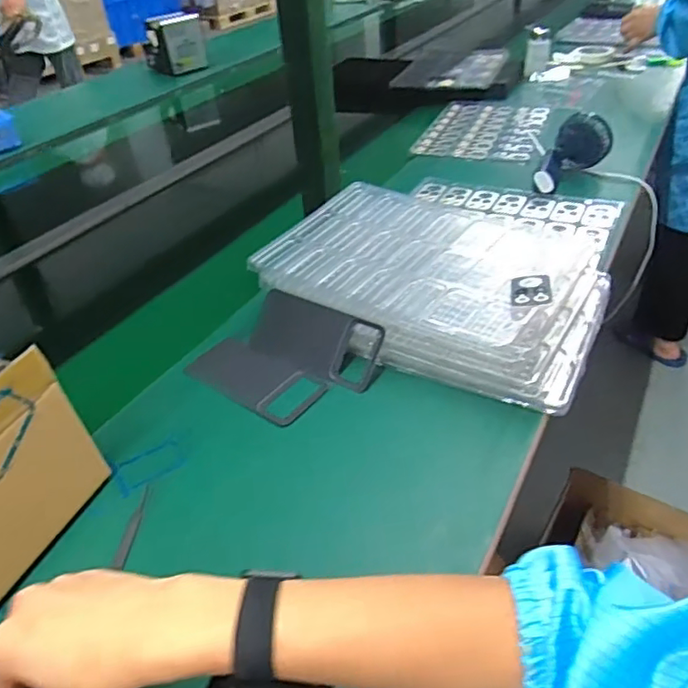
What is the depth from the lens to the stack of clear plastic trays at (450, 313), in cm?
66.5
